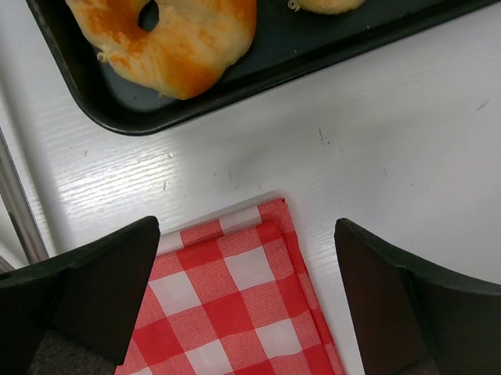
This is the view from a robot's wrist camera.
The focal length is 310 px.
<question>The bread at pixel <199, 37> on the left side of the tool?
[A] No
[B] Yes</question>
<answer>[B] Yes</answer>
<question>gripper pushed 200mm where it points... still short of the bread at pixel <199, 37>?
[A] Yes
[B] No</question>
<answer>[B] No</answer>
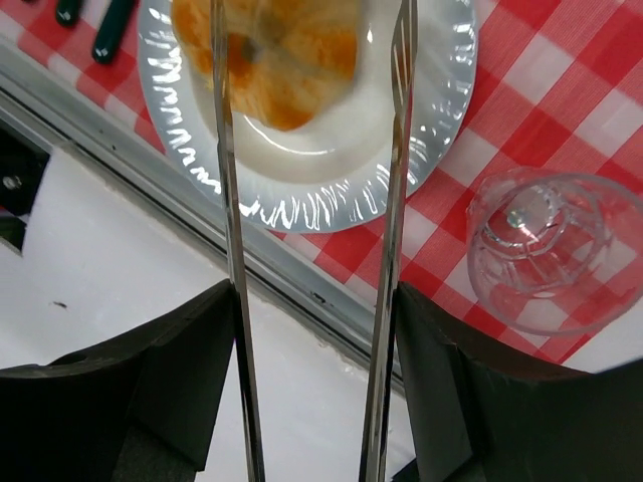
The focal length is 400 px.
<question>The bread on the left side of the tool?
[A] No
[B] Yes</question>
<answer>[B] Yes</answer>
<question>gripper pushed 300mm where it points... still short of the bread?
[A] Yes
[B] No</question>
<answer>[B] No</answer>
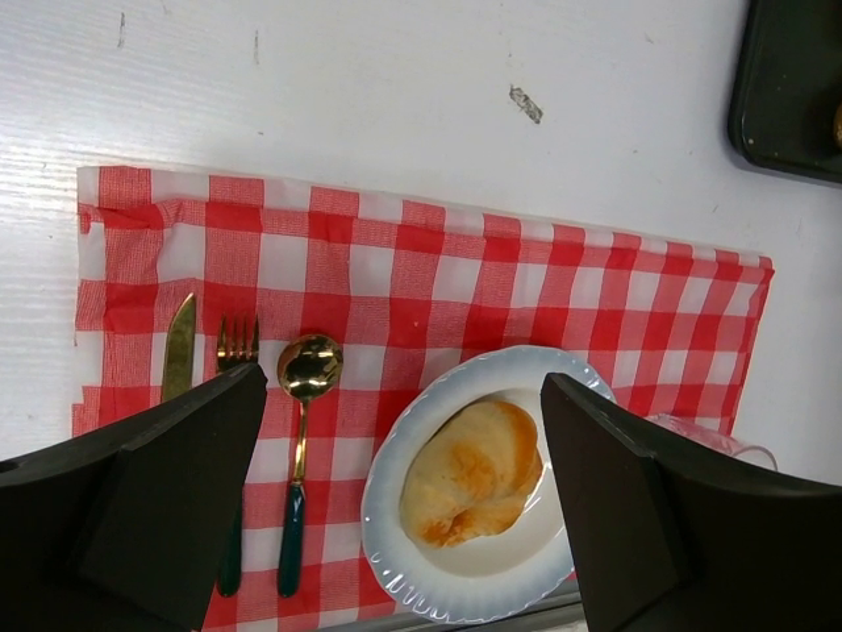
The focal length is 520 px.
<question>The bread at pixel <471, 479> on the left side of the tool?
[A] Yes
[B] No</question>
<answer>[B] No</answer>
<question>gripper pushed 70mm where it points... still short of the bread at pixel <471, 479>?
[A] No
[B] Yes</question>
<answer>[A] No</answer>
